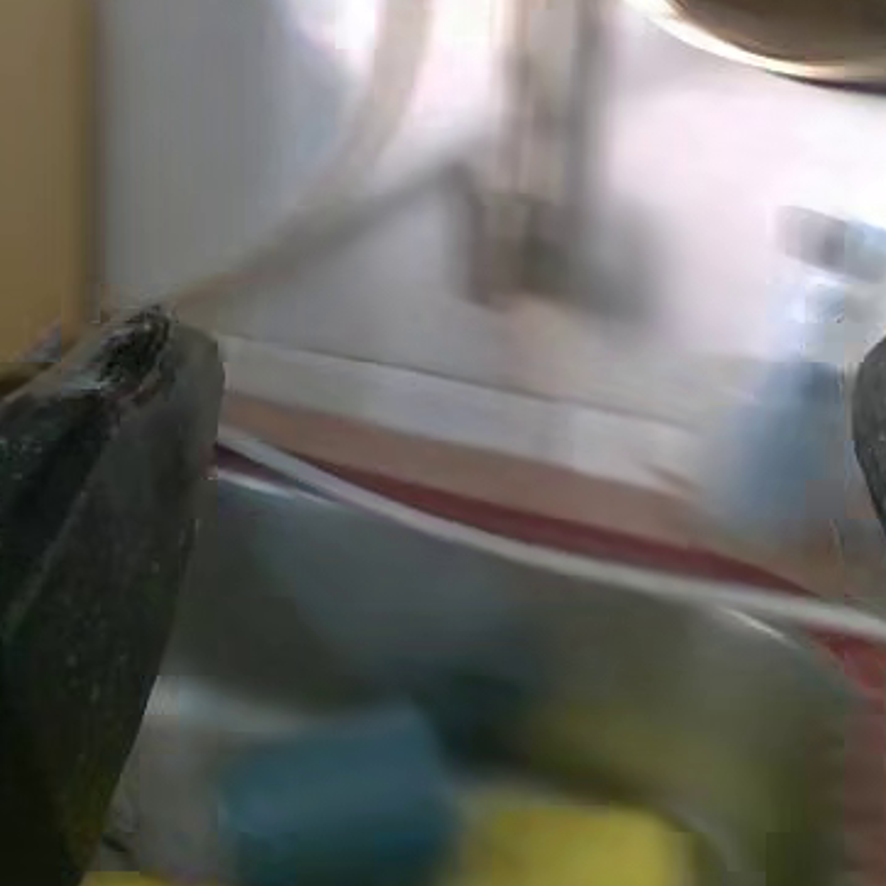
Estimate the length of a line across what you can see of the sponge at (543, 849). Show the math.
Real size ≈ 9.9 cm
Edge pixels: (461, 849), (688, 849)
Size in the image = 688 - 461 = 227 px
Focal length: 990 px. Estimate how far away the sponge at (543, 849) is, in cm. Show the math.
Distance = focal length × real size / size in the image = 990 × 9.9 / 227 = 43.2 cm
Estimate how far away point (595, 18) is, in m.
0.474
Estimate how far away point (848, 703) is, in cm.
36.0
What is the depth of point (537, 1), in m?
0.465
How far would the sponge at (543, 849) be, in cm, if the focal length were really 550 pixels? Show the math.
Distance = focal length × real size / size in the image = 550 × 9.9 / 227 = 24.0 cm
